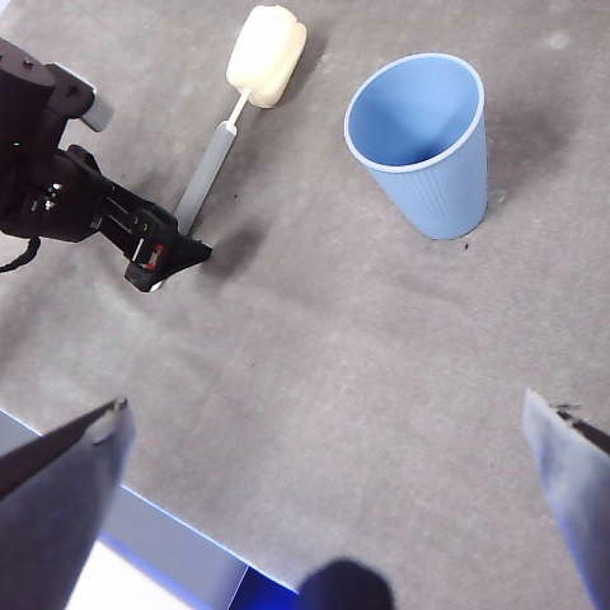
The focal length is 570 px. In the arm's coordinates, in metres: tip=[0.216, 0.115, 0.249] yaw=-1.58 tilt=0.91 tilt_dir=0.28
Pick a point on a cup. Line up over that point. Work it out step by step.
Cup: pixel (414, 117)
Spot straight below the gripper: (470, 533)
Error right in the picture: about 0.000 m
Error up in the picture: about 0.247 m
Picture right, in the arm's axes = (cos(yaw), sin(yaw)) = (cos(-1.58), sin(-1.58)) = (-0.009, -1.000)
Picture up, in the arm's axes = (-sin(yaw), cos(yaw)) = (1.000, -0.009)
Move = error right * picture right + error up * picture up = 0.000 * (-0.009, -1.000) + 0.247 * (1.000, -0.009) = (0.247, -0.002) m
Goal = tip + move = (0.216, 0.115) + (0.247, -0.002) = (0.463, 0.113) m
Distance to move = sqrt(0.247^2 + (-0.002)^2) = 0.247 m
Already lined up (within 0.02 m)? 0.247 >= 0.02, so no
